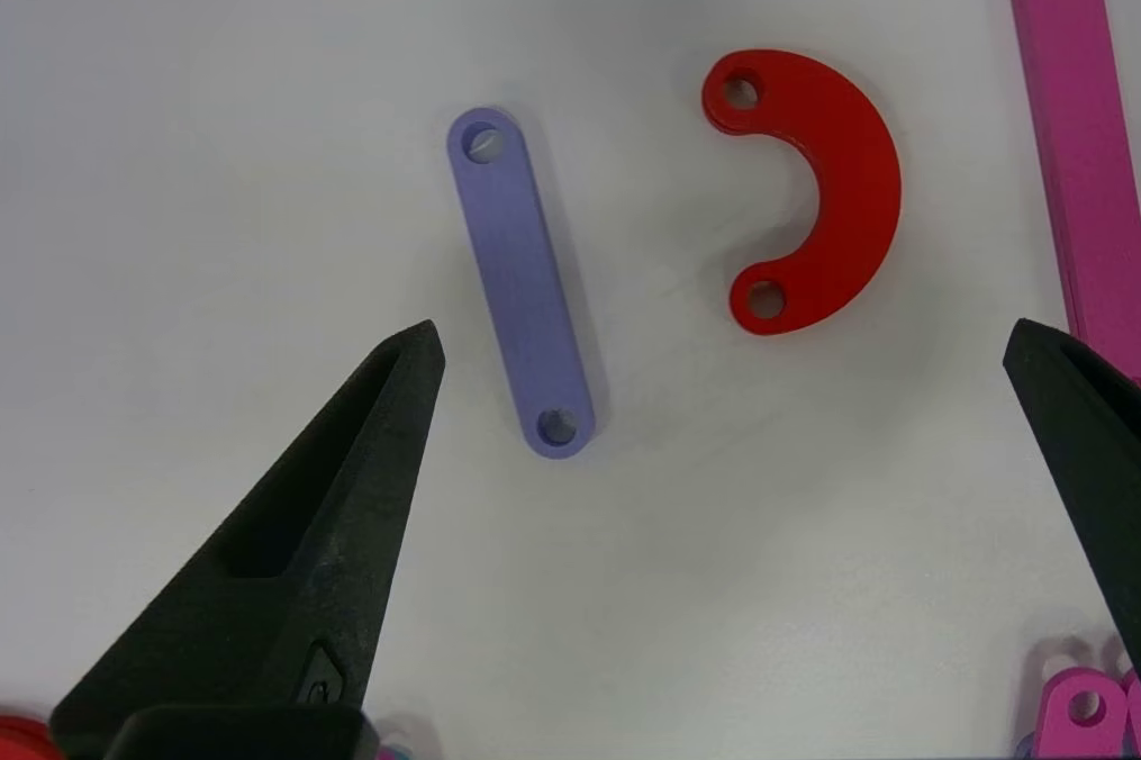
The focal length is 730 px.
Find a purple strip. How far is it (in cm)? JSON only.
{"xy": [489, 162], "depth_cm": 18.3}
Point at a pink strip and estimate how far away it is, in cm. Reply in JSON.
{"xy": [1089, 111], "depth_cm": 17.3}
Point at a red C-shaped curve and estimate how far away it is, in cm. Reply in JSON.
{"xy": [809, 111], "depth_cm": 17.5}
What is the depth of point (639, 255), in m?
0.185
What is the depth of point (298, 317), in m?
0.189
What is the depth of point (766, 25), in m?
0.181
